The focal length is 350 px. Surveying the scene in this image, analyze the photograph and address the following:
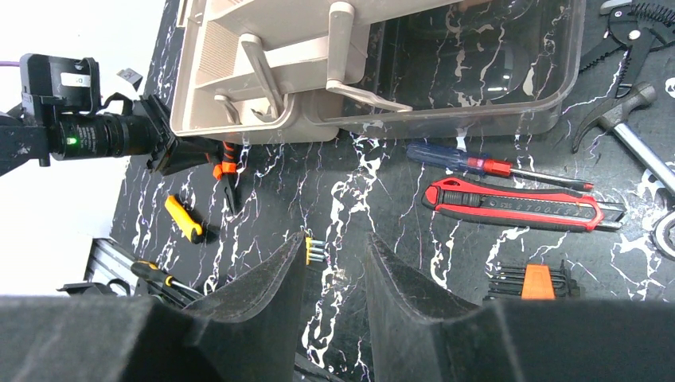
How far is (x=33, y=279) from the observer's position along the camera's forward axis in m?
0.694

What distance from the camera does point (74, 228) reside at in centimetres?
73.1

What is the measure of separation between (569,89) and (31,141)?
49.2 cm

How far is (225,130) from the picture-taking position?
382mm

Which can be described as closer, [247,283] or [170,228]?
[247,283]

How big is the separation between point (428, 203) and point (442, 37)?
181mm

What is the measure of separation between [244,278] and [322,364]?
0.348m

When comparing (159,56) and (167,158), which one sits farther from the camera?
(159,56)

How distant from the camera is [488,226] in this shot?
1.049ft

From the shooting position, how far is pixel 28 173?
2.137ft

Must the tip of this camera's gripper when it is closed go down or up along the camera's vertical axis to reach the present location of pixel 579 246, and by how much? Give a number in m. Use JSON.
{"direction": "down", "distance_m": 0.024}

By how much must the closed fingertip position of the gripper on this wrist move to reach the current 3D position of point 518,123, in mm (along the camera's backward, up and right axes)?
(-109, 71, 144)

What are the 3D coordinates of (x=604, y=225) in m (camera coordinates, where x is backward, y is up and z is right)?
(-0.260, -0.024, 0.203)

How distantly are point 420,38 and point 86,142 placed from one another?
404mm

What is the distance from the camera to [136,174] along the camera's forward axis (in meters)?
0.717

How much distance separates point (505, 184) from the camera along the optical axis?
1.040 feet

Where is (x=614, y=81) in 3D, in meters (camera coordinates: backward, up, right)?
(-0.281, 0.093, 0.228)

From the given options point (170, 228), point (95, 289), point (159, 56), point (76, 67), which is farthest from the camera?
point (159, 56)

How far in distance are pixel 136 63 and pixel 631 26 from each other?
849 mm

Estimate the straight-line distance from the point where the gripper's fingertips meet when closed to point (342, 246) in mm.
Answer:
260

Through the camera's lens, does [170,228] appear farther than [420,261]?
Yes

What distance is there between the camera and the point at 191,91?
1.525ft

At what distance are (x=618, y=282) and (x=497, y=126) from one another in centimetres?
15.0

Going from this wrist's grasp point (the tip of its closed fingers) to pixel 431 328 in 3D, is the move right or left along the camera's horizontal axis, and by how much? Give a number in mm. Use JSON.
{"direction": "right", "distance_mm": 20}

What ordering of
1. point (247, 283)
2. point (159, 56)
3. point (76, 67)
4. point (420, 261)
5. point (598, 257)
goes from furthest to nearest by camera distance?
point (159, 56) → point (76, 67) → point (420, 261) → point (598, 257) → point (247, 283)

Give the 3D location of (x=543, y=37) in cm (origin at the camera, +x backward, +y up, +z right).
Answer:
(-31.5, 14.5, 18.9)

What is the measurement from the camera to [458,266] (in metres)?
0.329
